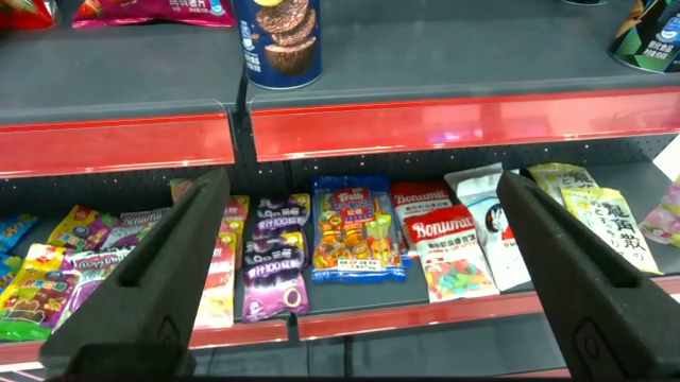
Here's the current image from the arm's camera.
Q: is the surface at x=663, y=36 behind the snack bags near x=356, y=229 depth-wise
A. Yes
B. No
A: B
